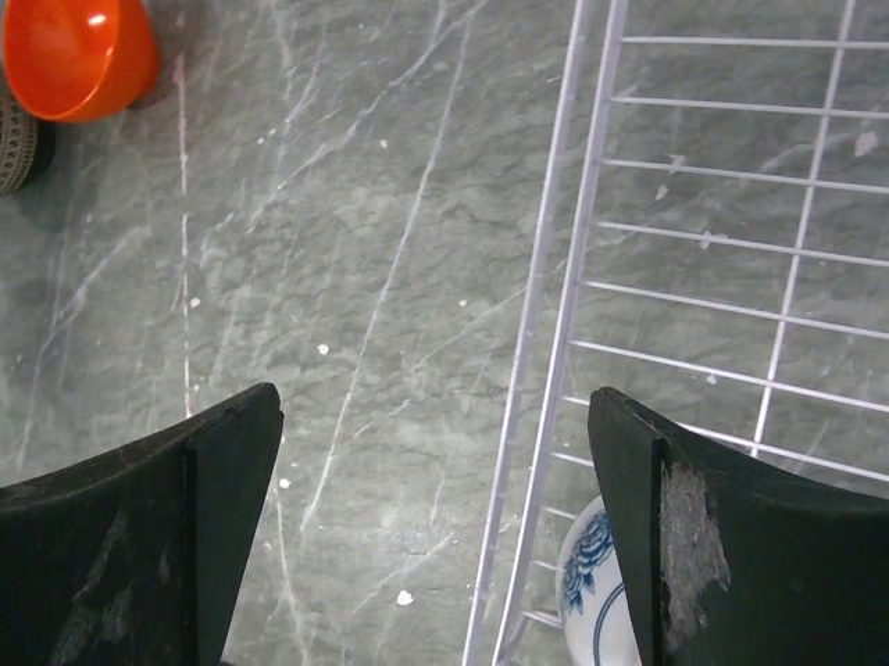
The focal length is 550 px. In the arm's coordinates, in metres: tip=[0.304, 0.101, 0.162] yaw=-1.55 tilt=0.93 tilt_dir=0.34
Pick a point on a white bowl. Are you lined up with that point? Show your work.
White bowl: pixel (591, 595)
Going straight down, the gripper lands at: (557, 359)
Error right in the image ≈ 0.029 m
Error up in the image ≈ -0.084 m
Image right, in the arm's axes = (cos(yaw), sin(yaw)) = (cos(-1.55), sin(-1.55)) = (0.021, -1.000)
Image up, in the arm's axes = (-sin(yaw), cos(yaw)) = (1.000, 0.021)
Move = error right × image right + error up × image up = 0.029 × (0.021, -1.000) + (-0.084) × (1.000, 0.021) = (-0.083, -0.031) m
New position = tip + move = (0.304, 0.101) + (-0.083, -0.031) = (0.221, 0.070) m
Distance to move = √((-0.083)² + (-0.031)²) = 0.089 m
Lined up (within 0.02 m)? 0.089 ≥ 0.02, so no
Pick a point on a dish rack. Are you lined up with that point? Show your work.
Dish rack: pixel (773, 385)
Going straight down, the gripper lands at: (557, 359)
Error right in the image ≈ 0.099 m
Error up in the image ≈ -0.009 m
Image right, in the arm's axes = (cos(yaw), sin(yaw)) = (cos(-1.55), sin(-1.55)) = (0.021, -1.000)
Image up, in the arm's axes = (-sin(yaw), cos(yaw)) = (1.000, 0.021)
Move = error right × image right + error up × image up = 0.099 × (0.021, -1.000) + (-0.009) × (1.000, 0.021) = (-0.007, -0.099) m
New position = tip + move = (0.304, 0.101) + (-0.007, -0.099) = (0.297, 0.002) m
Distance to move = √((-0.007)² + (-0.099)²) = 0.099 m
Lined up (within 0.02 m)? 0.099 ≥ 0.02, so no
